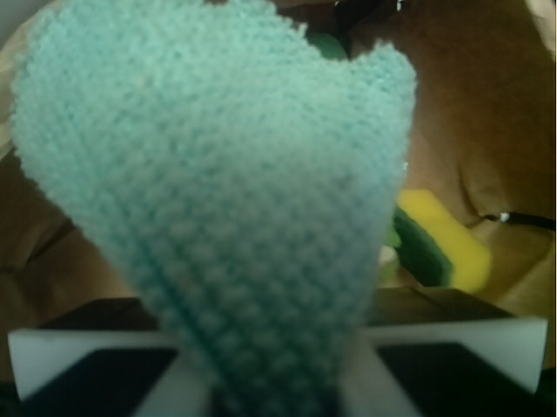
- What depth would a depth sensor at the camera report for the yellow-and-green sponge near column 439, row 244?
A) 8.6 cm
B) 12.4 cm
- B) 12.4 cm
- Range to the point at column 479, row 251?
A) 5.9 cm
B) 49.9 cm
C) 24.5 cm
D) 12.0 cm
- D) 12.0 cm
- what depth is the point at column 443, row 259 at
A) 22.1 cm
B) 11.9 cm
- B) 11.9 cm
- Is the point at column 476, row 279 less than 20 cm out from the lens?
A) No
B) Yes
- B) Yes
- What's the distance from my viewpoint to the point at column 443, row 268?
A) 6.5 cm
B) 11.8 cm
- B) 11.8 cm
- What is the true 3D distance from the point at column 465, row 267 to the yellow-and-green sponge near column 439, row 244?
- 1.4 cm.
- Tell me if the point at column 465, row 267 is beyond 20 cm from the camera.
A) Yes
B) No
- B) No
